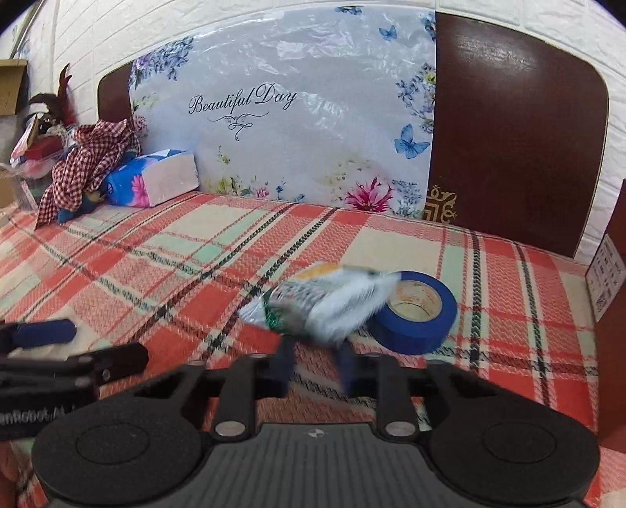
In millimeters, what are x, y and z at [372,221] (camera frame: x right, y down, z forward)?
(54, -51, 286)

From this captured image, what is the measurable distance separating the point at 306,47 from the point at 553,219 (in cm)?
34.1

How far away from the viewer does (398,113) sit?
26.3cm

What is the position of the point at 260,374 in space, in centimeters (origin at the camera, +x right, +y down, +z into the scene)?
(-1.9, 3.3, 8.9)

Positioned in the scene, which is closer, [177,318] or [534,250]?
[177,318]

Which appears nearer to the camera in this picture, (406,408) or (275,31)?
(406,408)

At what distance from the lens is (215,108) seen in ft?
1.069

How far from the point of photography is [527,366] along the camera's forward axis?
13.9 cm

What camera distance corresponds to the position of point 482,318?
0.576 ft

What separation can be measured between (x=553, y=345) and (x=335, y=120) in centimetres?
29.9

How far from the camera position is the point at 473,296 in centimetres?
19.3

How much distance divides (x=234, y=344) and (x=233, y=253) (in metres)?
0.100

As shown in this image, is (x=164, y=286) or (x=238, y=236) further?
(x=238, y=236)

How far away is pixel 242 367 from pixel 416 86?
29.7cm

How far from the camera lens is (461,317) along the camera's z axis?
0.585 feet

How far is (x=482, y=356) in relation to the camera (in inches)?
5.95

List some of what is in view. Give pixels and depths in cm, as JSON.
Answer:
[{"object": "blurred green-and-white packet", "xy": [317, 304], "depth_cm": 12.6}, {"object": "plaid bedspread", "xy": [195, 249], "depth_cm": 24.4}]

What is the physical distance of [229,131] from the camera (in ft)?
1.112
